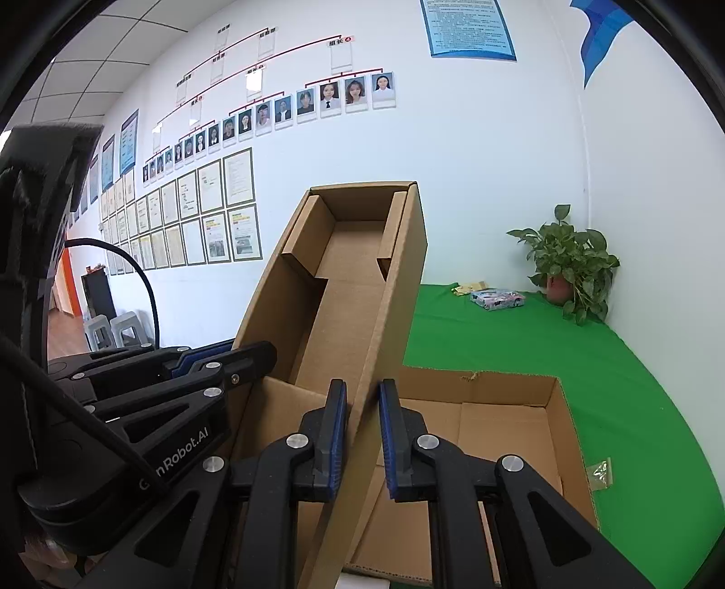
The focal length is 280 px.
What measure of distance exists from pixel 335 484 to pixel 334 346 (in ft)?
0.332

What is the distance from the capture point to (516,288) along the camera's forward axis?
1.109 m

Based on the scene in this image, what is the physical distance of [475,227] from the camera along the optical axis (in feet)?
3.527

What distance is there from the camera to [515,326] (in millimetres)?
786

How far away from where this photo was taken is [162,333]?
2177 millimetres

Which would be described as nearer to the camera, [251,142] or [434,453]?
[434,453]

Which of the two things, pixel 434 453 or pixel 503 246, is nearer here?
pixel 434 453

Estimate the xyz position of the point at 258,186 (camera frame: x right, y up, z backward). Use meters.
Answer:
(-0.570, 0.697, -1.325)

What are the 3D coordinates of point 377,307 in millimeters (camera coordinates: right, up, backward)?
(8, 4, -169)

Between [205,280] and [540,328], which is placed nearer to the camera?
[540,328]

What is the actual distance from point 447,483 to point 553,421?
1.495 feet

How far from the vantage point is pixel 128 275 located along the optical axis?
7.019 ft

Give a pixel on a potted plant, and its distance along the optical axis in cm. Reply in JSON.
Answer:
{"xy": [567, 263], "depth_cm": 79.5}

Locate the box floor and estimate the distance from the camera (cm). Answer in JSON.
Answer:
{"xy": [499, 435], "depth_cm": 39.7}

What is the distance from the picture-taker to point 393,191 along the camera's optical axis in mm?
171

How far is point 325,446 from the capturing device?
0.078 m

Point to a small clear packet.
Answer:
[601,471]

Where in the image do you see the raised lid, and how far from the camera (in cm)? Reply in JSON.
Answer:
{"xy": [358, 281], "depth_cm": 18.0}

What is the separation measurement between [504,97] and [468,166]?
1.274 feet

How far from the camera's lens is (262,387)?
143mm

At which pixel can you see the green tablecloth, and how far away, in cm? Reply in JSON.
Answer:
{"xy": [589, 385], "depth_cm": 47.3}

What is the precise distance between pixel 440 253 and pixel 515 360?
66.7 centimetres

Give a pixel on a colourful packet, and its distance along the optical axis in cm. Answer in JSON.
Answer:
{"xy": [496, 299], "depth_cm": 92.3}
